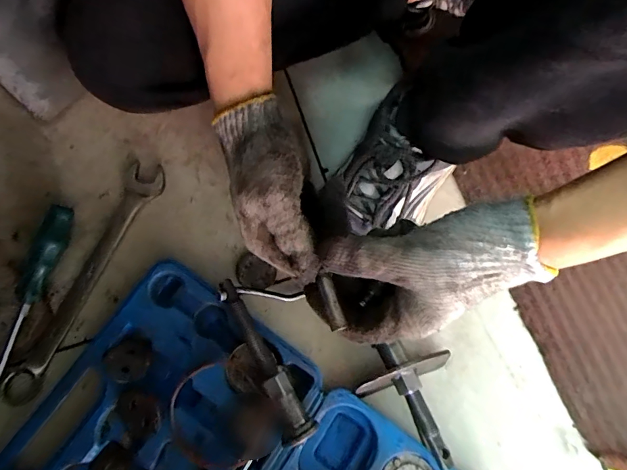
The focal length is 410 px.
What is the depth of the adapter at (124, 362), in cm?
36.3
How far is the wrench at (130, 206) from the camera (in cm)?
41.2
